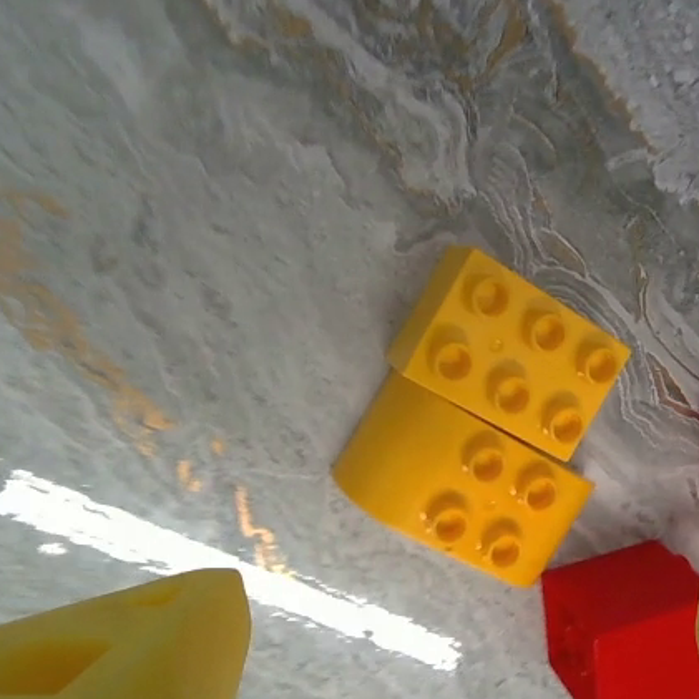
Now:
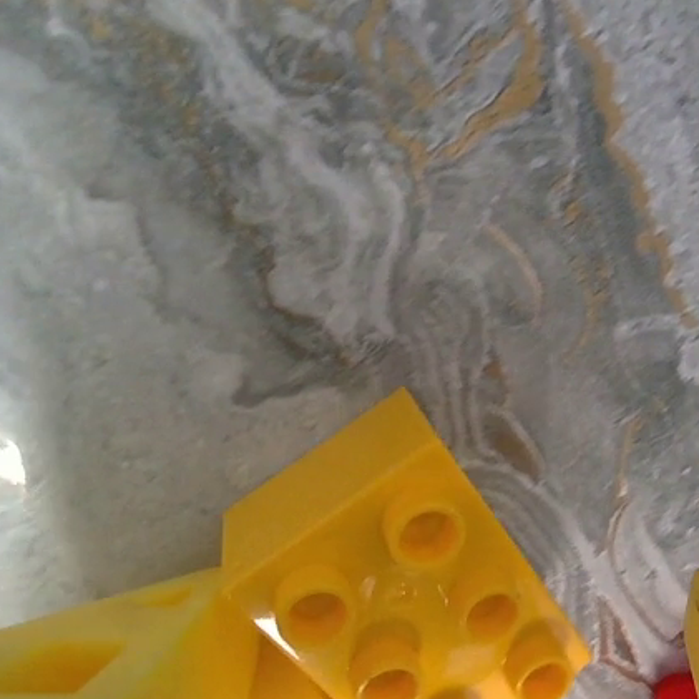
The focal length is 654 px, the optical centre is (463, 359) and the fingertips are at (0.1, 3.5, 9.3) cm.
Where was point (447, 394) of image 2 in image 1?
[515, 224]
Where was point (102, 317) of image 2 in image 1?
[320, 212]
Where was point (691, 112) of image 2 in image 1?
[616, 20]
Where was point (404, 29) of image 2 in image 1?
[442, 15]
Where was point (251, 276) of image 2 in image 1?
[391, 172]
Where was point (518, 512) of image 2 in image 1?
[577, 297]
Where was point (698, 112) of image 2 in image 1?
[620, 19]
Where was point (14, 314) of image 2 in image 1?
[277, 218]
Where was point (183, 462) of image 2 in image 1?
[375, 292]
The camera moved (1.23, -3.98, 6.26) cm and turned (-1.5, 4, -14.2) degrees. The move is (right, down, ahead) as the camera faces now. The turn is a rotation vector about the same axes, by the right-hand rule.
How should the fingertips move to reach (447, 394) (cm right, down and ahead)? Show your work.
Same point in image 1: (515, 224)
Lens distortion: small
Without the rotation = (515, 224) rotated by (1.5, -4, 14.2) degrees = (503, 218)
Disparity in y = 218 - 394 = -176 px
Pixels from centre = 218 - 359 = -141 px
Depth = (focal length * move down - pixels from centre * move ahead) / disparity = (654 * (-3.98) - (-141) * 6.26) / (-176) = (-2602.92 - (-882.66)) / (-176) = -1720.26 / (-176) = 9.8 cm
Right of the camera = (x - centre x) * depth / focal length = (447 - 463) * 9.8 / 654 = -0.2 cm
Down from the camera = (y - centre y) * depth / focal length = (394 - 359) * 9.8 / 654 = 0.5 cm
From the fingertips = (right, down, depth) - fingertips = (-0.2, 0.5, 9.8) - (0.1, 3.5, 9.3) = (-0.3, -3.0, 0.5) cm
Is that point where the fingertips would close? no
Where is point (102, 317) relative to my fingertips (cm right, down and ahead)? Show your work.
Same point in image 1: (320, 212)
Lens distortion: small
Without the rotation = (320, 212) rotated by (1.5, -4, 14.2) degrees = (315, 154)
Disparity in x = 315 - 102 = 213 px
Pixels from centre = 315 - 463 = -148 px
Depth = (focal length * move right - pixels from centre * move ahead) / disparity = (654 * 1.23 - (-148) * 6.26) / 213 = (804.42 - (-926.48)) / 213 = 1730.9 / 213 = 8.1 cm
Right of the camera = (x - centre x) * depth / focal length = (102 - 463) * 8.1 / 654 = -4.5 cm
Down from the camera = (y - centre y) * depth / focal length = (317 - 359) * 8.1 / 654 = -0.5 cm
From the fingertips = (right, down, depth) - fingertips = (-4.5, -0.5, 8.1) - (0.1, 3.5, 9.3) = (-4.6, -4.0, -1.2) cm
Is that point where the fingertips would close? no
